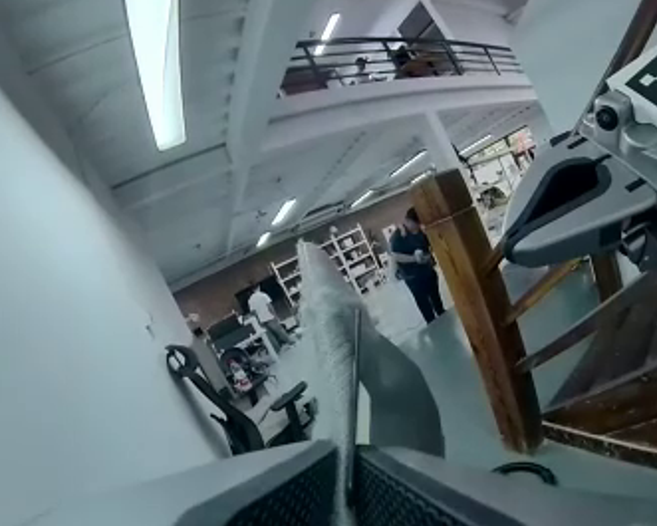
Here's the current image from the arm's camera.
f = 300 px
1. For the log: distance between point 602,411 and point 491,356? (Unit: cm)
about 50.8 centimetres
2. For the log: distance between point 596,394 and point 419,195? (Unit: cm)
about 101.6 centimetres
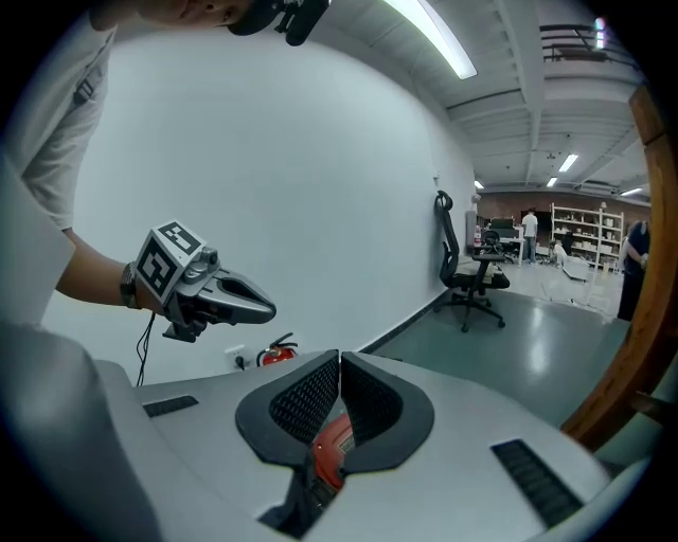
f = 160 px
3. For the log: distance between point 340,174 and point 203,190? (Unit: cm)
about 59.1 centimetres
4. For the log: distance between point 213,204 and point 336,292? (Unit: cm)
about 65.5 centimetres
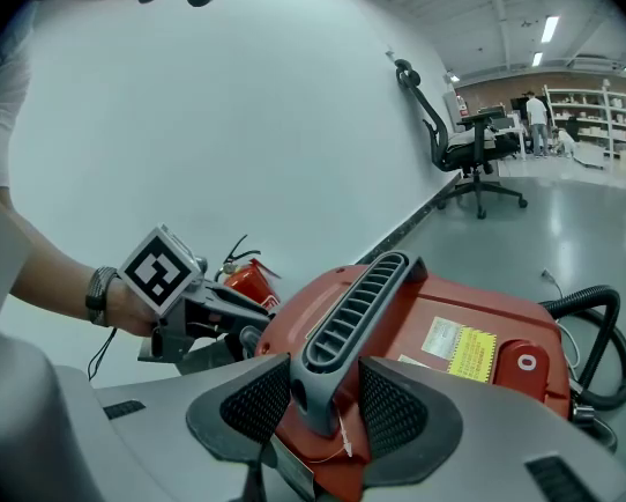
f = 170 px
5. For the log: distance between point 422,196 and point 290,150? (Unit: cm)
about 104.1 centimetres
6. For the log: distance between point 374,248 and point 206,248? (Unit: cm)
about 79.1 centimetres
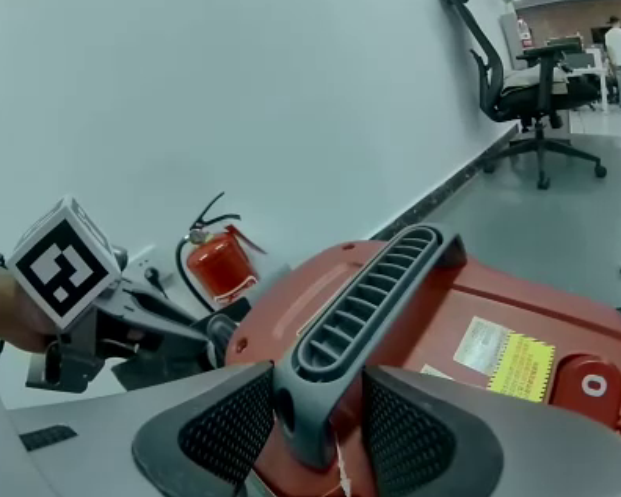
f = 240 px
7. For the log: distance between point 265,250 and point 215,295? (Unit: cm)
about 20.9 centimetres
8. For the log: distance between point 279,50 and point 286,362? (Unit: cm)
about 75.2 centimetres
